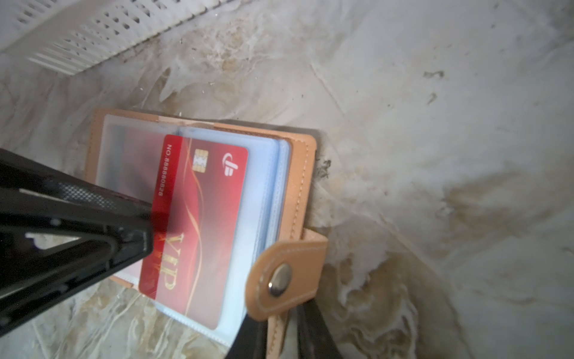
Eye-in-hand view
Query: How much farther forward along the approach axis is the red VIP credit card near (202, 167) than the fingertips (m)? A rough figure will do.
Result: Approximately 0.03m
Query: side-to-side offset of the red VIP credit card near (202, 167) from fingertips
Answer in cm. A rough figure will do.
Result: 4cm left
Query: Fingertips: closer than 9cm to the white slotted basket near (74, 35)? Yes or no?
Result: No
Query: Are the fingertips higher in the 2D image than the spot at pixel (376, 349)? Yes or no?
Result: Yes
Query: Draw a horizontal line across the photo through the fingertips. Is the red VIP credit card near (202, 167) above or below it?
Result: Above
